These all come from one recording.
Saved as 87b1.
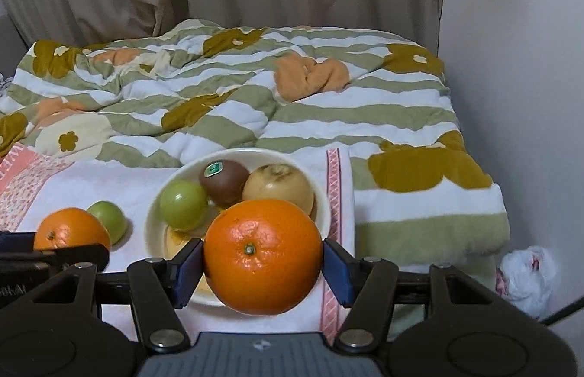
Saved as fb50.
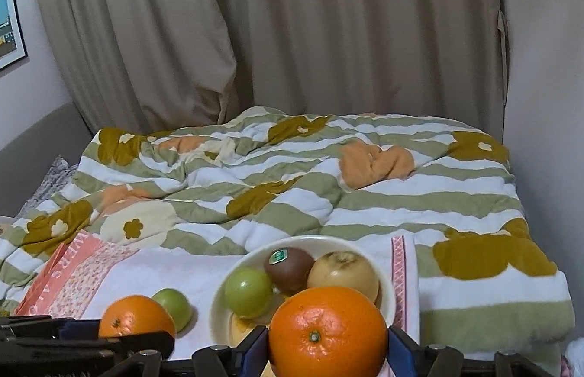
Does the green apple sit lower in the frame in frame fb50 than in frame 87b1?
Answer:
Yes
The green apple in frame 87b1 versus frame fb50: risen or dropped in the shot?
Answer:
Risen
